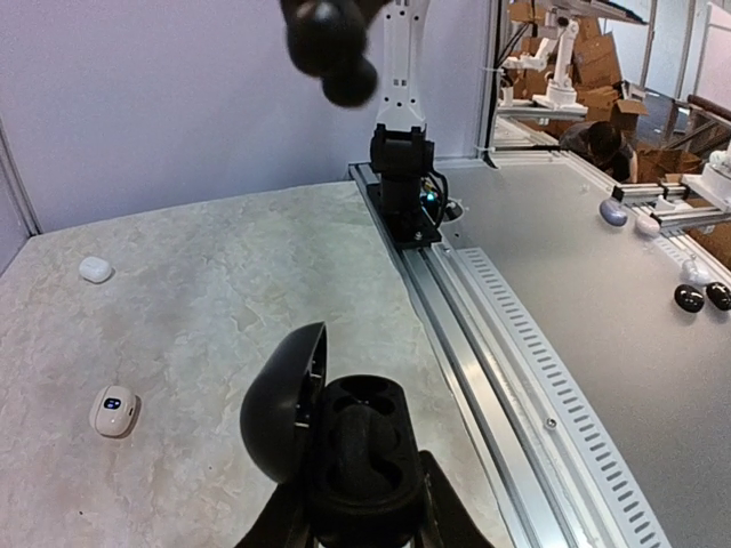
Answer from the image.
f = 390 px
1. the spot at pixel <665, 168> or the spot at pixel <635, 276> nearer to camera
The spot at pixel <635, 276>.
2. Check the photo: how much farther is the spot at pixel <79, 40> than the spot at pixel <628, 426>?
0.196 metres.
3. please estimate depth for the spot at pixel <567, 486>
0.257 metres.
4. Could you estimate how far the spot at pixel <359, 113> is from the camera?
0.697 metres.
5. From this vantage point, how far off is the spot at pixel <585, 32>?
2.931 metres.
